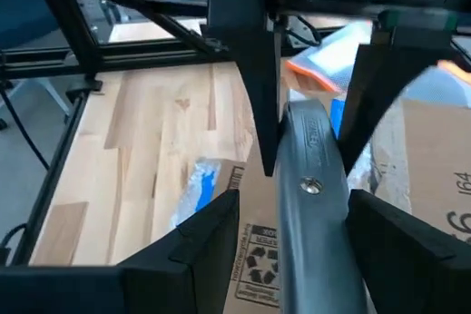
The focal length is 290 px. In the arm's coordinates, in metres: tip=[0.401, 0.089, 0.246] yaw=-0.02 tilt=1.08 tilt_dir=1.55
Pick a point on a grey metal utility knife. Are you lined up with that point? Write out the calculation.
Grey metal utility knife: at (314, 196)
Spot straight below the gripper: (295, 203)
Gap right in the picture ≈ 0.007 m
Gap up in the picture ≈ 0.003 m
Picture right, in the arm's axes = (cos(yaw), sin(yaw)) = (cos(-0.02), sin(-0.02)) = (1.000, -0.020)
Picture up, in the arm's axes = (-sin(yaw), cos(yaw)) = (0.020, 1.000)
Move = gap right · picture right + gap up · picture up = 0.007 · (1.000, -0.020) + 0.003 · (0.020, 1.000) = (0.007, 0.003) m
Goal = tip + move = (0.401, 0.089) + (0.007, 0.003) = (0.408, 0.092) m
Length of the move = √(0.007² + 0.003²) = 0.008 m
Lined up (within 0.02 m)? 0.008 < 0.02, so yes
